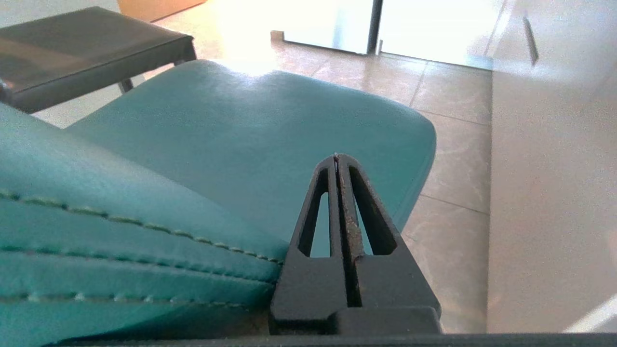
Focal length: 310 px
(1) Distance from pixel x=375, y=55 to the floor tiles at x=342, y=68?
Solution: Roughly 1 ft
(2) Distance from pixel x=391, y=73 to pixel x=41, y=69?
Solution: Roughly 6 ft
(3) Distance from pixel x=341, y=63 to pixel x=469, y=121?
Solution: Roughly 3 ft
